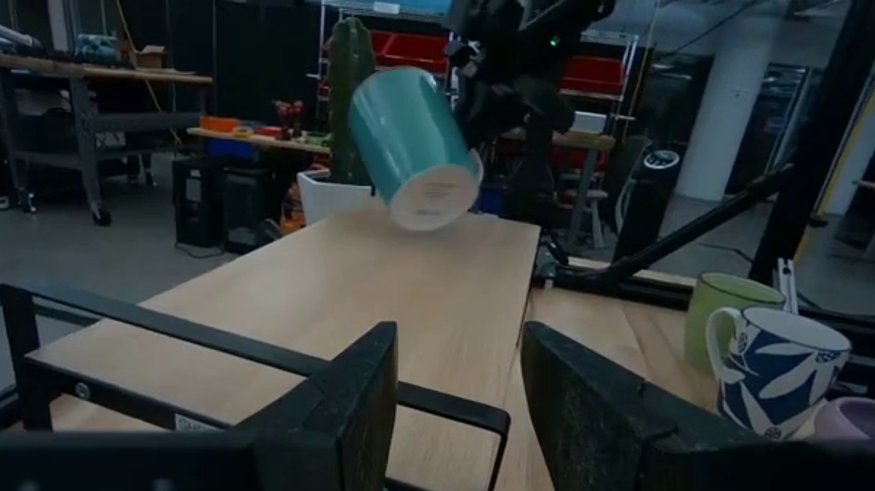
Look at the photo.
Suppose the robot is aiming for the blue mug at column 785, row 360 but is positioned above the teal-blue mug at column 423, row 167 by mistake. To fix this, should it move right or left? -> right
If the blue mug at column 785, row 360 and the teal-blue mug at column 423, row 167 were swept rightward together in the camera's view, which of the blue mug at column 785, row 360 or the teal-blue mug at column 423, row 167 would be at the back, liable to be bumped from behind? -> the teal-blue mug
